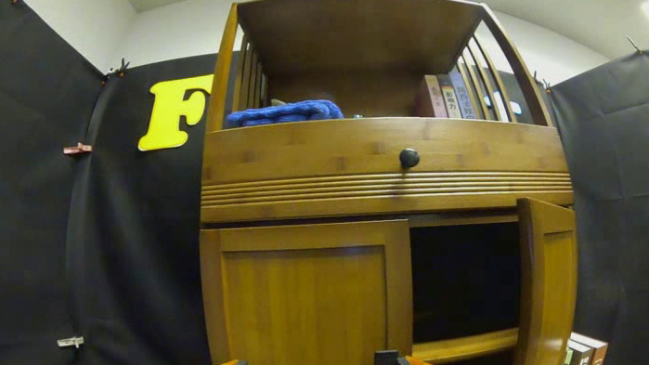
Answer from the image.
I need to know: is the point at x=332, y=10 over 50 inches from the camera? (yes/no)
No
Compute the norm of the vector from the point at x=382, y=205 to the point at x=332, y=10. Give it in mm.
Close to 568 millimeters.
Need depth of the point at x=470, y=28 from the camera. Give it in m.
Looks like 0.611 meters.
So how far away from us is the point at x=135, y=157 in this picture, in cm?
The camera is 85.8 centimeters from the point at x=135, y=157.
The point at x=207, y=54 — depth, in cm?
I'd estimate 105.0 centimeters.
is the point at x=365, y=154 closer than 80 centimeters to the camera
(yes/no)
Yes
